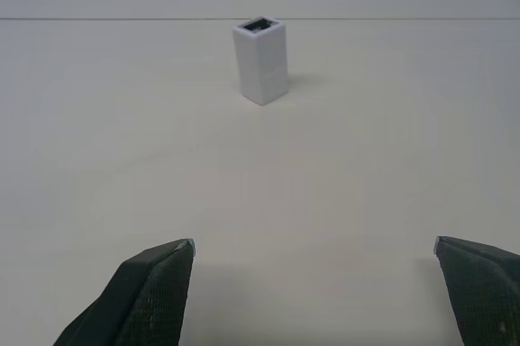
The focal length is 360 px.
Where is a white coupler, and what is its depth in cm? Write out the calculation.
Pixel: (262, 62)
Edges: (257, 17), (265, 104)
Span in the image = √((265 - 257)² + (104 - 17)²) = 87 px
True span ≈ 3.8 cm
Depth = focal length · true span / span in the image = 360 · 3.8 / 87 = 15.7 cm
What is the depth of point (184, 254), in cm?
9.1
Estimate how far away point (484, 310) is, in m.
0.076
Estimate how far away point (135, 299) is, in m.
0.065
